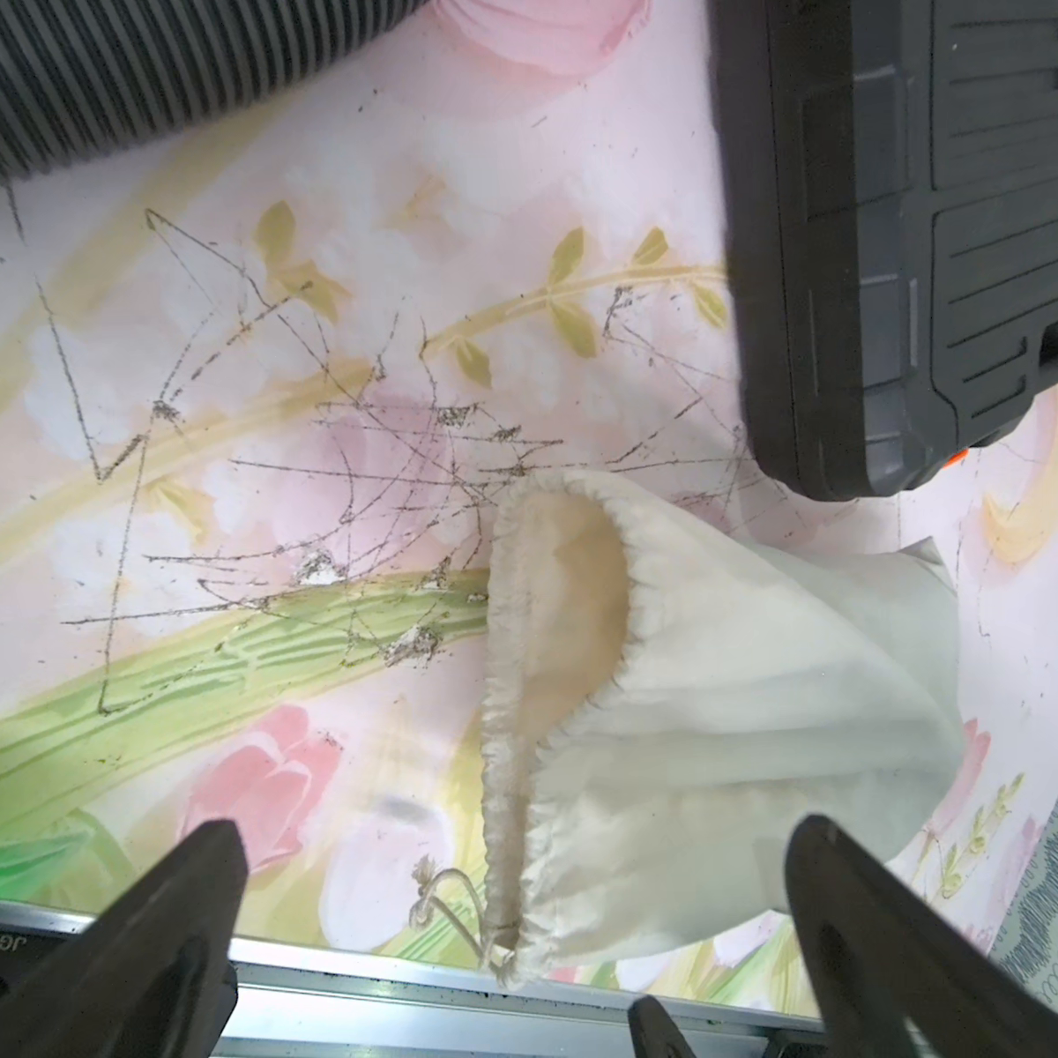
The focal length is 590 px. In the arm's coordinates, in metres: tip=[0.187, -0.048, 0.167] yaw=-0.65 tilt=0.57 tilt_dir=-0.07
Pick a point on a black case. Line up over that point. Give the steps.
Black case: pixel (980, 229)
Where the gripper would land: (328, 592)
Error right in the picture ≈ 0.257 m
Error up in the picture ≈ 0.133 m
Picture right, in the arm's axes = (cos(yaw), sin(yaw)) = (cos(-0.65), sin(-0.65)) = (0.796, -0.605)
Picture up, in the arm's axes = (-sin(yaw), cos(yaw)) = (0.605, 0.796)
Move = error right · picture right + error up · picture up = 0.257 · (0.796, -0.605) + 0.133 · (0.605, 0.796) = (0.285, -0.050) m
New position = tip + move = (0.187, -0.048) + (0.285, -0.050) = (0.472, -0.098) m
Length of the move = √(0.285² + (-0.050)²) = 0.289 m
Already lined up (within 0.02 m)? 0.289 ≥ 0.02, so no
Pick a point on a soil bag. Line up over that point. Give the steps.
Soil bag: pixel (733, 732)
Where the gripper would land: (328, 592)
Error right in the picture ≈ 0.110 m
Error up in the picture ≈ -0.033 m
Picture right, in the arm's axes = (cos(yaw), sin(yaw)) = (cos(-0.65), sin(-0.65)) = (0.796, -0.605)
Picture up, in the arm's axes = (-sin(yaw), cos(yaw)) = (0.605, 0.796)
Move = error right · picture right + error up · picture up = 0.110 · (0.796, -0.605) + (-0.033) · (0.605, 0.796) = (0.068, -0.093) m
New position = tip + move = (0.187, -0.048) + (0.068, -0.093) = (0.255, -0.141) m
Length of the move = √(0.068² + (-0.093)²) = 0.115 m
Already lined up (within 0.02 m)? 0.115 ≥ 0.02, so no
